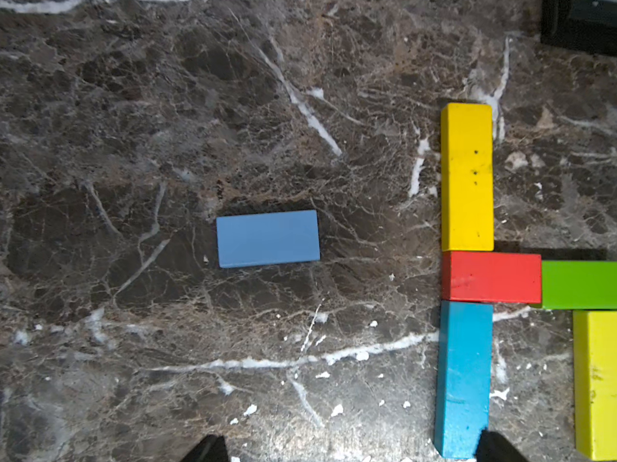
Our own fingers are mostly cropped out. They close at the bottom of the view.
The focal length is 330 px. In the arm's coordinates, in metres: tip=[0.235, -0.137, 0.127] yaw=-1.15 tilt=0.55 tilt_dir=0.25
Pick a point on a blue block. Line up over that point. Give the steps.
Blue block: at (279, 237)
Going straight down, the gripper lands at: (329, 360)
Error right in the picture ≈ -0.031 m
Error up in the picture ≈ 0.072 m
Picture right, in the arm's axes = (cos(yaw), sin(yaw)) = (cos(-1.15), sin(-1.15)) = (0.408, -0.913)
Picture up, in the arm's axes = (-sin(yaw), cos(yaw)) = (0.913, 0.408)
Move = error right × picture right + error up × picture up = -0.031 × (0.408, -0.913) + 0.072 × (0.913, 0.408) = (0.053, 0.058) m
New position = tip + move = (0.235, -0.137) + (0.053, 0.058) = (0.288, -0.079) m
Length of the move = √(0.053² + 0.058²) = 0.079 m
Lined up already (within 0.02 m)? 0.079 ≥ 0.02, so no
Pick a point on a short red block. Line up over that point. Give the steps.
Short red block: at (483, 277)
Going straight down, the gripper lands at: (329, 360)
Error right in the picture ≈ 0.095 m
Error up in the picture ≈ 0.049 m
Picture right, in the arm's axes = (cos(yaw), sin(yaw)) = (cos(-1.15), sin(-1.15)) = (0.408, -0.913)
Picture up, in the arm's axes = (-sin(yaw), cos(yaw)) = (0.913, 0.408)
Move = error right × picture right + error up × picture up = 0.095 × (0.408, -0.913) + 0.049 × (0.913, 0.408) = (0.083, -0.067) m
New position = tip + move = (0.235, -0.137) + (0.083, -0.067) = (0.318, -0.204) m
Length of the move = √(0.083² + (-0.067)²) = 0.107 m
Lined up already (within 0.02 m)? 0.107 ≥ 0.02, so no
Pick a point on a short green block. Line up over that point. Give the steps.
Short green block: at (580, 284)
Going straight down, the gripper lands at: (329, 360)
Error right in the picture ≈ 0.161 m
Error up in the picture ≈ 0.045 m
Picture right, in the arm's axes = (cos(yaw), sin(yaw)) = (cos(-1.15), sin(-1.15)) = (0.408, -0.913)
Picture up, in the arm's axes = (-sin(yaw), cos(yaw)) = (0.913, 0.408)
Move = error right × picture right + error up × picture up = 0.161 × (0.408, -0.913) + 0.045 × (0.913, 0.408) = (0.107, -0.129) m
New position = tip + move = (0.235, -0.137) + (0.107, -0.129) = (0.342, -0.266) m
Length of the move = √(0.107² + (-0.129)²) = 0.168 m
Lined up already (within 0.02 m)? 0.168 ≥ 0.02, so no
